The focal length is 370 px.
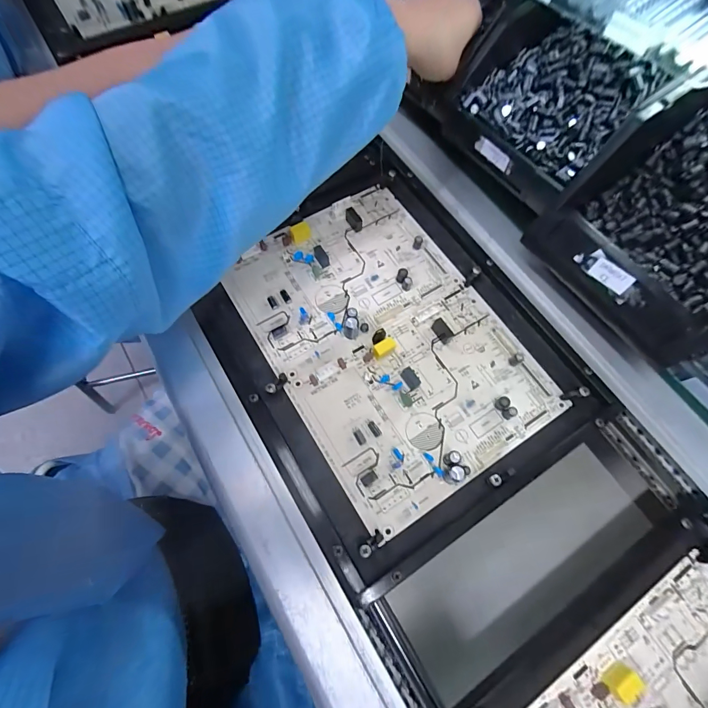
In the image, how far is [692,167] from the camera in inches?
12.45

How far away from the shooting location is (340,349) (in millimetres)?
333

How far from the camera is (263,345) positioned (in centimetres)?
33.1

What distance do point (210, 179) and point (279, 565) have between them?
263 millimetres

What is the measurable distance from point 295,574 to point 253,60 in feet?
1.094

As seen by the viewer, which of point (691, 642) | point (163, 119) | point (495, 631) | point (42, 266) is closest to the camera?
point (42, 266)

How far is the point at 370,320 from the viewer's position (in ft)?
1.120

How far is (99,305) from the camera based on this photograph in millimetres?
199

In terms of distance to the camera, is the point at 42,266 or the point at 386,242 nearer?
the point at 42,266

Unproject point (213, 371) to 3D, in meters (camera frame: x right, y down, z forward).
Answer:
(-0.118, 0.015, 0.314)

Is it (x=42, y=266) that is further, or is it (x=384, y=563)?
(x=384, y=563)

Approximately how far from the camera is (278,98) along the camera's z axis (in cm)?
23.8

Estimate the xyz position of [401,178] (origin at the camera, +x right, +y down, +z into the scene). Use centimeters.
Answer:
(5.0, -18.6, 39.5)

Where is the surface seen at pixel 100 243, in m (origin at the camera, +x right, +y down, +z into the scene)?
(-0.133, -0.058, 0.197)

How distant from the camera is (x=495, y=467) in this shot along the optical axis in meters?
0.299

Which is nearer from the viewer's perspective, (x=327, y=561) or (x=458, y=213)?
(x=327, y=561)

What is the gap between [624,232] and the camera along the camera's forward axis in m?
0.329

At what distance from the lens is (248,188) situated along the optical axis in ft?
0.817

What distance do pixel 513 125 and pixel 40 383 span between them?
43.6 centimetres

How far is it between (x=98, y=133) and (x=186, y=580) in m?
0.422

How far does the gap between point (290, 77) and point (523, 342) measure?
0.278 meters

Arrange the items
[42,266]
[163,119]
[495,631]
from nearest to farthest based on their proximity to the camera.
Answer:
[42,266] < [163,119] < [495,631]

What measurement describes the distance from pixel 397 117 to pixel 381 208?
0.333 ft
